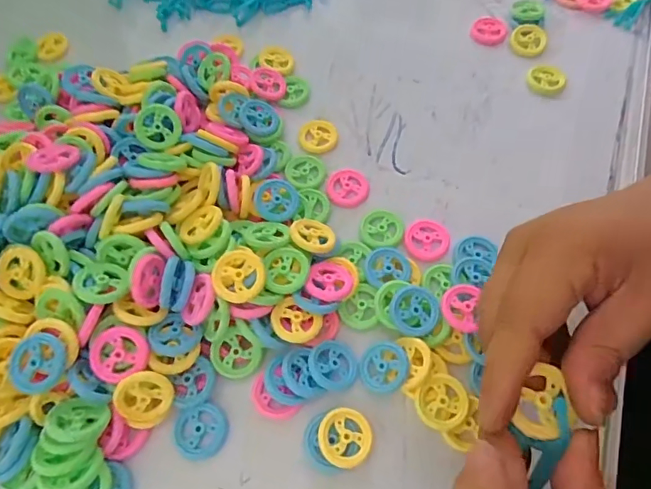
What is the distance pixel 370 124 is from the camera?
36.5cm

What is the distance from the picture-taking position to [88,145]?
307 millimetres

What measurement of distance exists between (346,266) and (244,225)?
0.237ft

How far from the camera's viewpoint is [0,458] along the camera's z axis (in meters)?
0.235

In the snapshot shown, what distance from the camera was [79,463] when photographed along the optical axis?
235 millimetres

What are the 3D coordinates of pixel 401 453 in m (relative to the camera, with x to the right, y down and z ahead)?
(0.042, 0.115, 0.257)

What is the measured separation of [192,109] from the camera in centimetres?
33.4

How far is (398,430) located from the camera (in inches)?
10.27

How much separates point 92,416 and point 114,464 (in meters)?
0.029

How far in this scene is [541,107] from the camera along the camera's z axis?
0.365 m

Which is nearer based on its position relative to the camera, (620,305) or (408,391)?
(620,305)

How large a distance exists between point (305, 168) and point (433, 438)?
0.646 feet

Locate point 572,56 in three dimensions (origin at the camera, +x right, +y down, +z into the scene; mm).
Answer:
(206, -156, 388)

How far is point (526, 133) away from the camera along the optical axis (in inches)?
14.02

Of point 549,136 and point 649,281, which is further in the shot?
point 549,136

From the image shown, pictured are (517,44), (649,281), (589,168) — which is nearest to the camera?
(649,281)

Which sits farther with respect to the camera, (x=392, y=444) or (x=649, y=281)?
(x=392, y=444)

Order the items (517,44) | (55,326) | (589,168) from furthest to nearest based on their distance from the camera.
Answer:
(517,44) > (589,168) > (55,326)

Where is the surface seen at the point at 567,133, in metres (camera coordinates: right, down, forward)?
(0.184, -0.084, 0.354)

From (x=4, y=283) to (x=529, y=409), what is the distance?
0.282m

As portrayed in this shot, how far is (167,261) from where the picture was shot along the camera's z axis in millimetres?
273

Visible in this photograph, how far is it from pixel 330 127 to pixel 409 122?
6.2cm

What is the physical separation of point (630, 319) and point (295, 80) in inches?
11.51
